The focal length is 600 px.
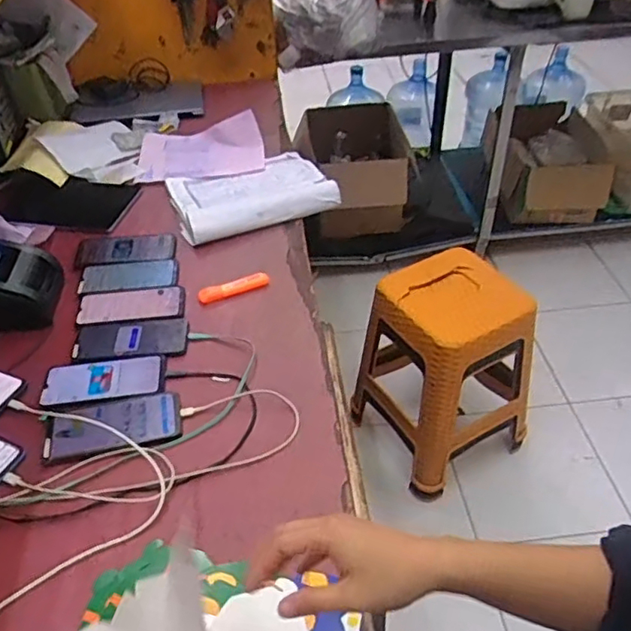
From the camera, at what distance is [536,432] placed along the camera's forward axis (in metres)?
1.852

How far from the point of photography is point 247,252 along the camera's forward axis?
1.068 m

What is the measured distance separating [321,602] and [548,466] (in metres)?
1.593

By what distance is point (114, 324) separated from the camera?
936mm

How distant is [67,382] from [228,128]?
0.778m

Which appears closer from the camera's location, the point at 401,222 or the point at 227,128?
the point at 227,128

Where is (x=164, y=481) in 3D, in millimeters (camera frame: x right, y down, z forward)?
(-180, 197, 719)

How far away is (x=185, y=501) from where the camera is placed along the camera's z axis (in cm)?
71.1

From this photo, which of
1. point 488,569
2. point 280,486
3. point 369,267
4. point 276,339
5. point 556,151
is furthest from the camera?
point 556,151

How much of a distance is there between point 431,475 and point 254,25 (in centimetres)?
129.7

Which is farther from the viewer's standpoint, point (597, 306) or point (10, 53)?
point (597, 306)

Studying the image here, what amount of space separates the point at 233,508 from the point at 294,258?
0.494 meters

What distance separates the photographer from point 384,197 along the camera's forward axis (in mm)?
2261

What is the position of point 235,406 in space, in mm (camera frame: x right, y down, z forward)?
(-107, 122, 806)

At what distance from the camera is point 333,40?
5.707 ft

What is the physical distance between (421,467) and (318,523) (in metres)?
1.203

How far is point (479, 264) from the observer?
5.246ft

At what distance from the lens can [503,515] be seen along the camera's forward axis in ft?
5.831

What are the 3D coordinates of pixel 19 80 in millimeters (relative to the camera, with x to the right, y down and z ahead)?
(-683, -544, 1392)

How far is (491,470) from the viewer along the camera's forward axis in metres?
1.796

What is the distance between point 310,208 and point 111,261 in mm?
379

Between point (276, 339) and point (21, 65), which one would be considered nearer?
point (276, 339)

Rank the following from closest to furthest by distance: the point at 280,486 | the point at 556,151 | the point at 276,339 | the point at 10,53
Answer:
1. the point at 280,486
2. the point at 276,339
3. the point at 10,53
4. the point at 556,151
